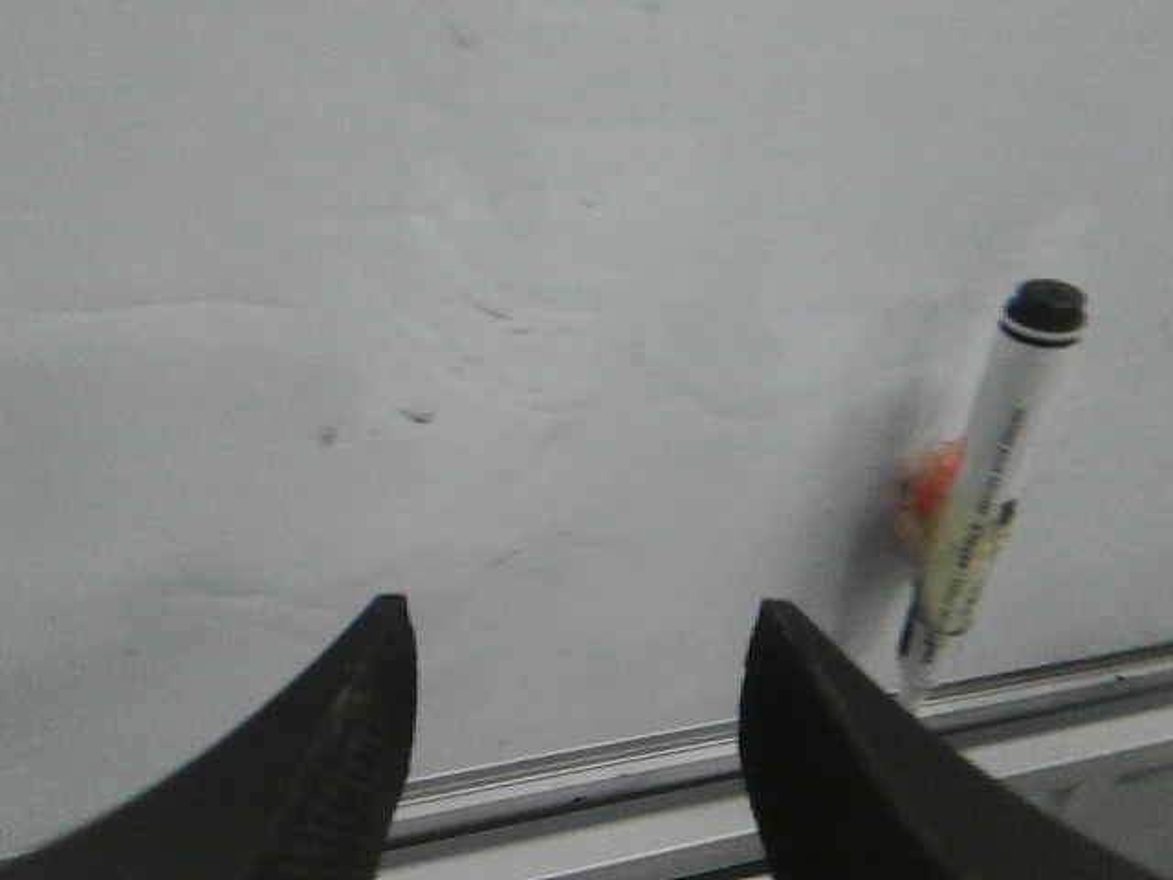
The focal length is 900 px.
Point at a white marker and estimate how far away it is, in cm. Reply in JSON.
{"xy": [1040, 325], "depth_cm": 17.5}
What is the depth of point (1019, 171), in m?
0.181
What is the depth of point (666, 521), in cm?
20.6
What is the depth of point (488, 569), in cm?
20.0
